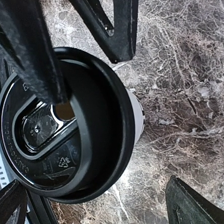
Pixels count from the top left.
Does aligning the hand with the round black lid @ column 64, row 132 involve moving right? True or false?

false

